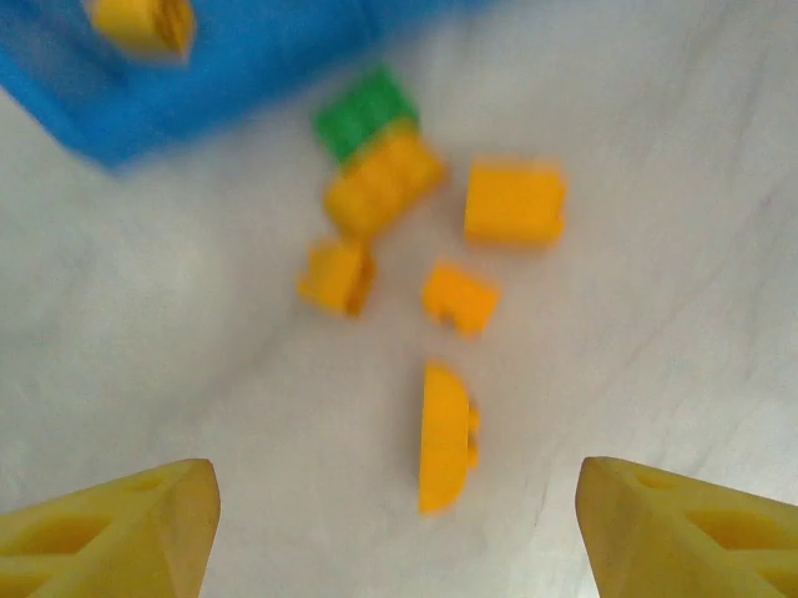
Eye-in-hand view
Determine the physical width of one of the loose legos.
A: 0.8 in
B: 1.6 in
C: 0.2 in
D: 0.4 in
B: 1.6 in
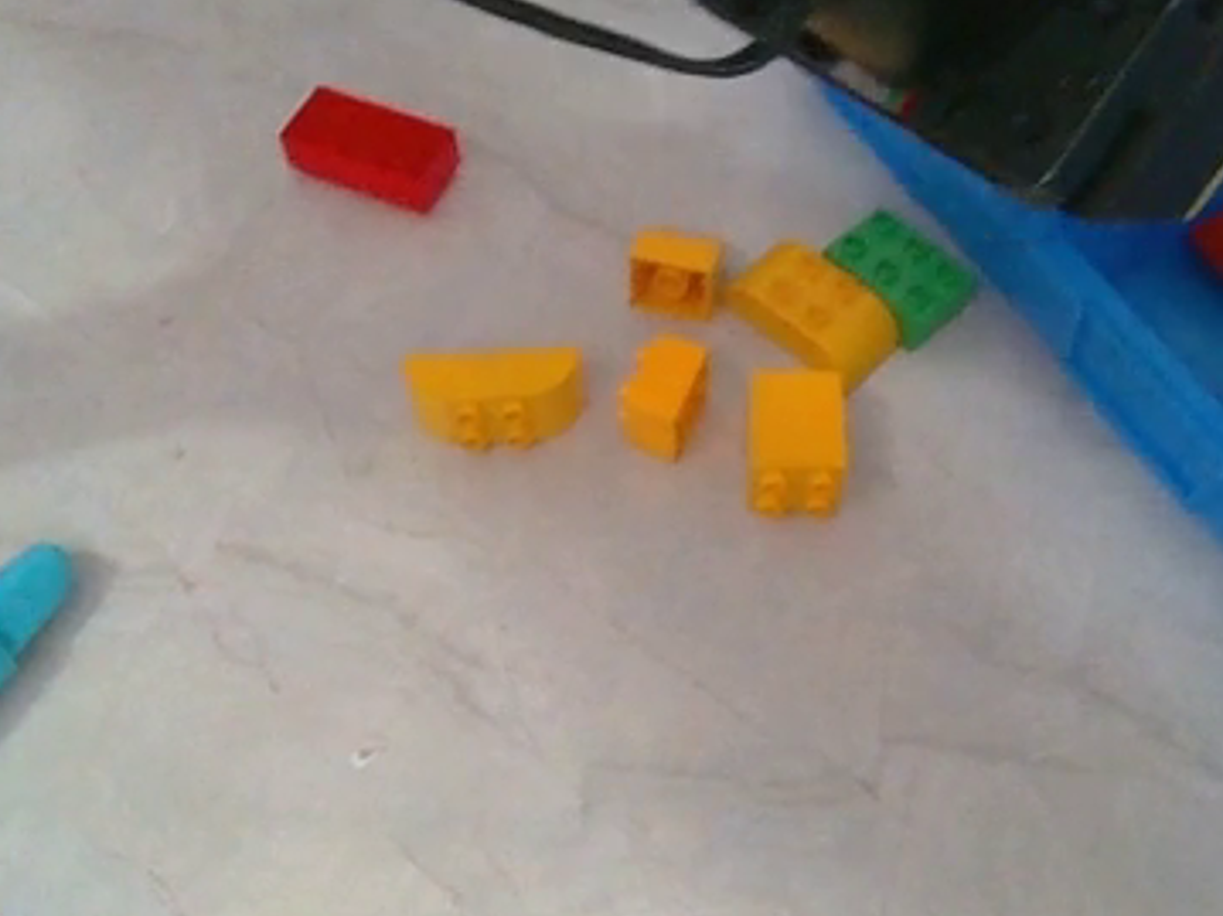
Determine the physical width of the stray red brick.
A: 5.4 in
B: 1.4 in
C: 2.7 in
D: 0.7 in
B: 1.4 in
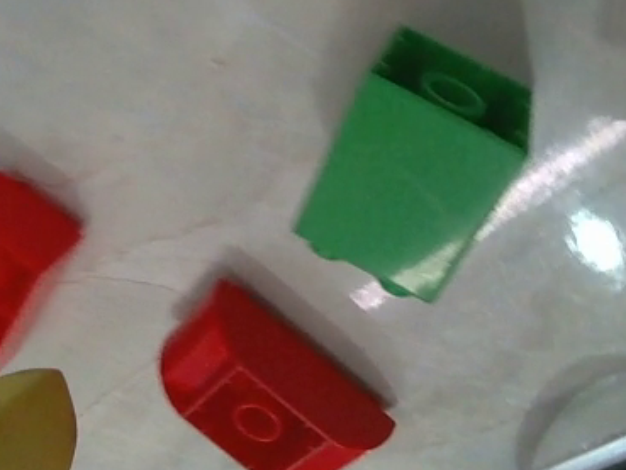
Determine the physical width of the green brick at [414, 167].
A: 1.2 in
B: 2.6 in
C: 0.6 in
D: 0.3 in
A: 1.2 in
